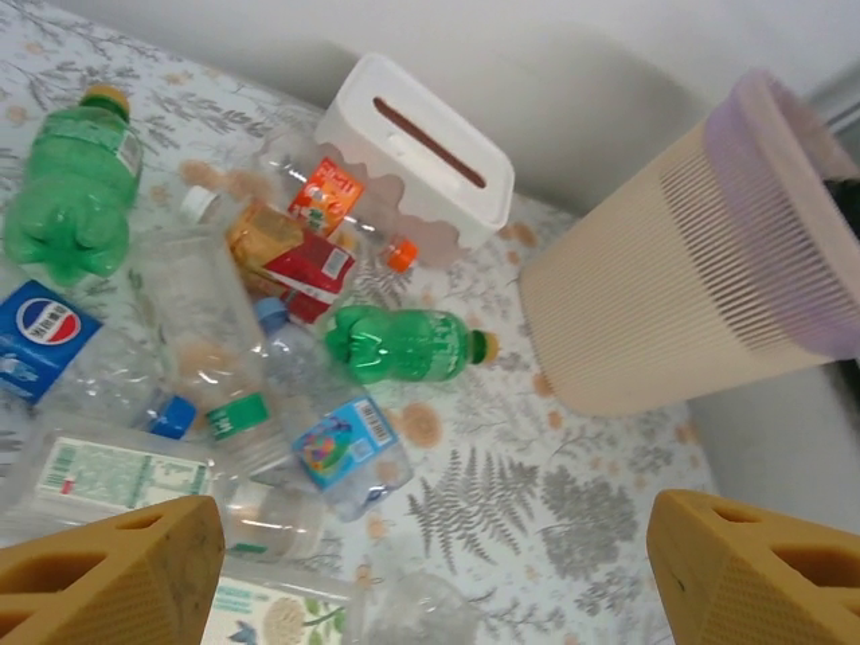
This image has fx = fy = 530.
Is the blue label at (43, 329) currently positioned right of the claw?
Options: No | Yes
No
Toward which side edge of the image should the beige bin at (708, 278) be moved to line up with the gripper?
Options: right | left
left
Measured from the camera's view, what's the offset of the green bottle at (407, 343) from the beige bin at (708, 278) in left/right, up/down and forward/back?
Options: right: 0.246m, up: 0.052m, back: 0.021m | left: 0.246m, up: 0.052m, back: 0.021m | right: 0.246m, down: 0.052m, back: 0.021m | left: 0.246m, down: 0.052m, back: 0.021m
left: 0.246m, down: 0.052m, back: 0.021m
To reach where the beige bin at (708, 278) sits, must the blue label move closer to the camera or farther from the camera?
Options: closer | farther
farther
